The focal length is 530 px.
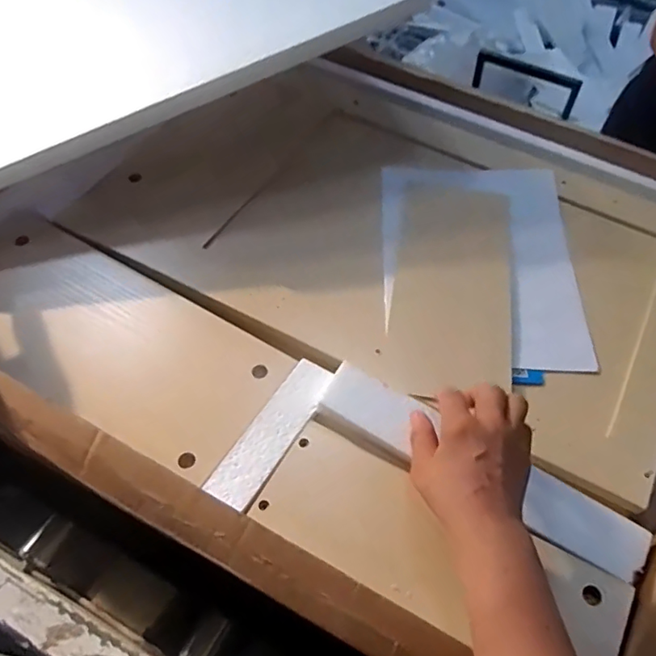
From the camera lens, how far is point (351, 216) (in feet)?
2.042

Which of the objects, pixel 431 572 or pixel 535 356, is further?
pixel 535 356

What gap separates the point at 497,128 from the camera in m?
0.716

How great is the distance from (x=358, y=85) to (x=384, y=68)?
0.143 feet

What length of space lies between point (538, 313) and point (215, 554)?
39.5 cm

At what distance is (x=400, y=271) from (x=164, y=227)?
0.859 feet

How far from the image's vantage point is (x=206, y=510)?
0.388 metres

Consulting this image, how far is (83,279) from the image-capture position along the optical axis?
1.848 feet

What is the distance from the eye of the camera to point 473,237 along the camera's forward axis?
61.4 cm

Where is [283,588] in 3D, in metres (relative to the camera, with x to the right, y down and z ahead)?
(-0.031, 0.188, 0.364)

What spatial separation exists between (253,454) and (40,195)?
395mm

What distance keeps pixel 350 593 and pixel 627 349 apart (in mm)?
376

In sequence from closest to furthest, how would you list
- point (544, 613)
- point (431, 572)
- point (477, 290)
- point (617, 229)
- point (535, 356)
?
point (544, 613) → point (431, 572) → point (535, 356) → point (477, 290) → point (617, 229)

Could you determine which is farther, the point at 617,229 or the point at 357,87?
the point at 357,87

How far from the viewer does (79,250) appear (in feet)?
1.943

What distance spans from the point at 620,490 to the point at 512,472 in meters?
0.134

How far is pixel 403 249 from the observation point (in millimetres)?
601

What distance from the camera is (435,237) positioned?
0.612 meters

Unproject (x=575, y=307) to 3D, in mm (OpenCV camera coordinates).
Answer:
(265, -19, 564)

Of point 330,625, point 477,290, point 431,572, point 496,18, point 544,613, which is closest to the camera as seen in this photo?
point 544,613

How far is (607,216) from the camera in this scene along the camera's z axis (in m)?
0.646

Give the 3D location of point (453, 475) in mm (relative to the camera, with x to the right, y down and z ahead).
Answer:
(88, 104, 357)

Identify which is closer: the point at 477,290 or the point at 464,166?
the point at 477,290
